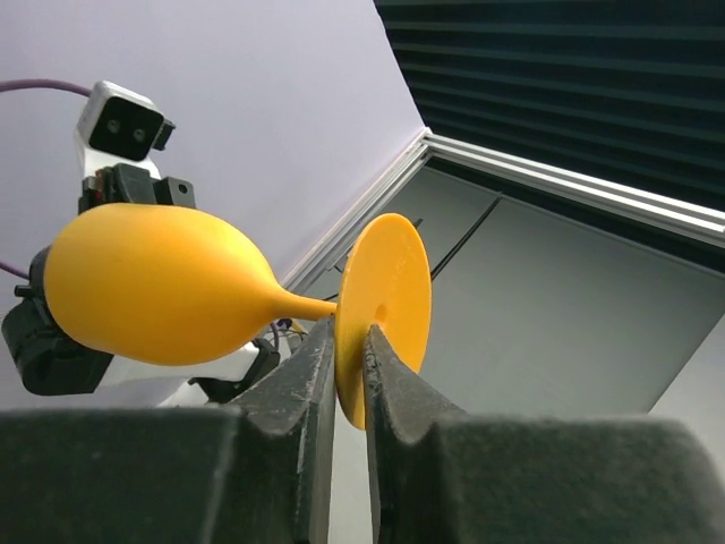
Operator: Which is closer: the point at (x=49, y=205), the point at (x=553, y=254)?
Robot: point at (x=49, y=205)
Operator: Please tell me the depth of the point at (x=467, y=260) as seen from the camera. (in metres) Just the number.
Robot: 3.01
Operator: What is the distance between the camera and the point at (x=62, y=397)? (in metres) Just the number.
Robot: 0.74
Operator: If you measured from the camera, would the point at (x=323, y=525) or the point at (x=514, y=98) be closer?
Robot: point at (x=323, y=525)
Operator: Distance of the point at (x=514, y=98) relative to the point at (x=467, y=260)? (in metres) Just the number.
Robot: 1.06
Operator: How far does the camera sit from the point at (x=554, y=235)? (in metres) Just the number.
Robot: 2.86
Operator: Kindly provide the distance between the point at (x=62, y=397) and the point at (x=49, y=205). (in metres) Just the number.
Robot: 0.34
